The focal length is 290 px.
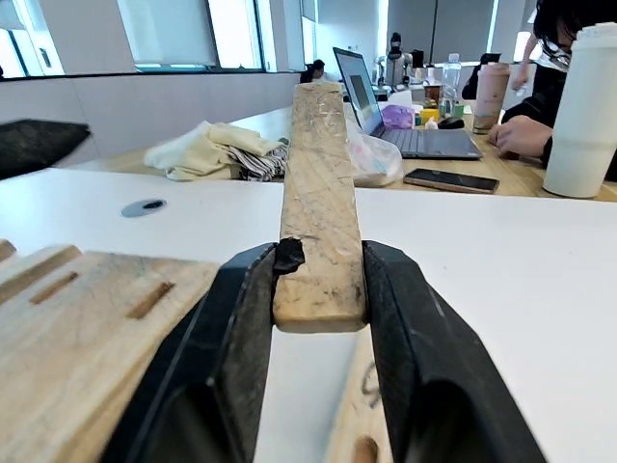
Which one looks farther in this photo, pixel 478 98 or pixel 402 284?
pixel 478 98

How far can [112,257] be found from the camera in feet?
0.840

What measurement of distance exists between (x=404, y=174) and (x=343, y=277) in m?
0.542

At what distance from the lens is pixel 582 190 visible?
1.379 feet

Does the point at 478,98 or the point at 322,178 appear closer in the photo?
the point at 322,178

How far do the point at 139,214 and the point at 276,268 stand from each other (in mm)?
408

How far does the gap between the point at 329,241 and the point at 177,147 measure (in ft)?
1.763

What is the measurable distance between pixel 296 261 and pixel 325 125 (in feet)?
0.321

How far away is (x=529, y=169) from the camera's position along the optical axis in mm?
574

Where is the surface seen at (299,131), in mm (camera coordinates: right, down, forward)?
(-8, -61, 161)

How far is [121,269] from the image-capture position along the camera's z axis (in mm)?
239

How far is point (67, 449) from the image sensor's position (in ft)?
0.415

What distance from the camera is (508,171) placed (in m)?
0.566

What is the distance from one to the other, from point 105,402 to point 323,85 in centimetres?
21.9

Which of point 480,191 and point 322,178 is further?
point 480,191

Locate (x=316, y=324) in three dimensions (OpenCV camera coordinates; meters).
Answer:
(0.001, 0.024, 0.086)

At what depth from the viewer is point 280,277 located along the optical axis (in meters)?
0.095

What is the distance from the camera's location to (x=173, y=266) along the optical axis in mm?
238

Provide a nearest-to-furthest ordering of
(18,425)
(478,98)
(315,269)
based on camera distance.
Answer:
(315,269)
(18,425)
(478,98)

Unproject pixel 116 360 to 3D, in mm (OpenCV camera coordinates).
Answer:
(-109, 65, 162)

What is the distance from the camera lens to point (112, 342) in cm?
17.2

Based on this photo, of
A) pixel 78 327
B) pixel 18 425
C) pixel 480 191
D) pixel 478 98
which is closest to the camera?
pixel 18 425

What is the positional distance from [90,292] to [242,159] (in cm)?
38.7
